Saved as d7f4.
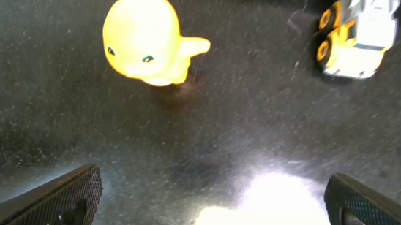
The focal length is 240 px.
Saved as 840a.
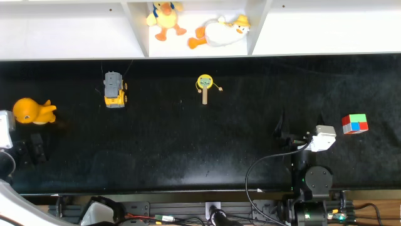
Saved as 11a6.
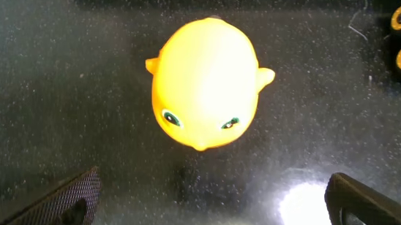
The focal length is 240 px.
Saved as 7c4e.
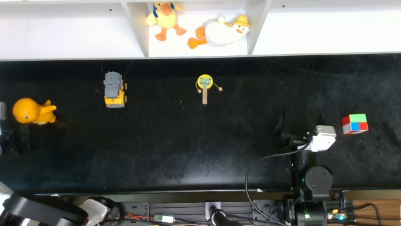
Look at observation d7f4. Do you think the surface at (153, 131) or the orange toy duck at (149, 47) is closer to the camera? I'd say the orange toy duck at (149, 47).
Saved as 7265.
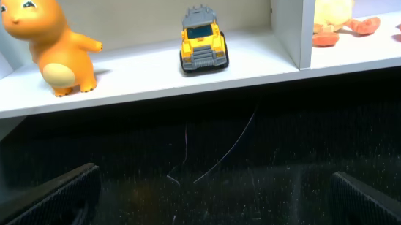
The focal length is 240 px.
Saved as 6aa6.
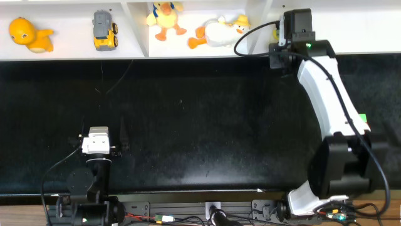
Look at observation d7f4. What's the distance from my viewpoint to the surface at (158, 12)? Looks like 17.6 cm.
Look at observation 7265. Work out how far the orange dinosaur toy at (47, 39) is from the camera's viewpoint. I'd say 29.4 cm.
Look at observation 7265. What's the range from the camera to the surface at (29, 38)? About 28.3 cm from the camera.
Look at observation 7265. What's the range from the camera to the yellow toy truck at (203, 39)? The yellow toy truck at (203, 39) sits about 30.7 cm away.
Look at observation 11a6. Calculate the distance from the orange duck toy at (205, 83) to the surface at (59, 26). ~23.8 cm
